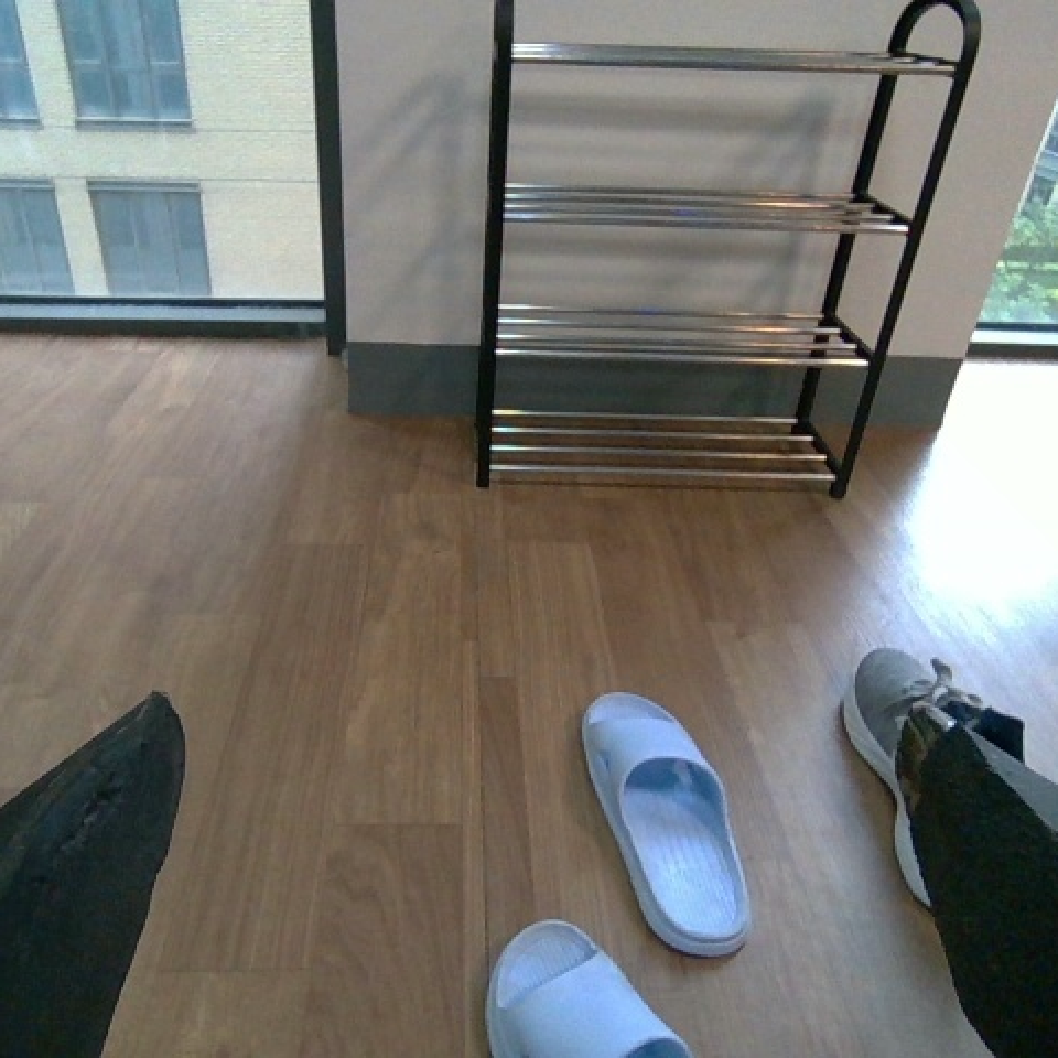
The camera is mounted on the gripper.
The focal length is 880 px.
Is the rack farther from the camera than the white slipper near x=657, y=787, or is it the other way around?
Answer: rack
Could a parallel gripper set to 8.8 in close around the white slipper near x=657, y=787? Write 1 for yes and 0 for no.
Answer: 1
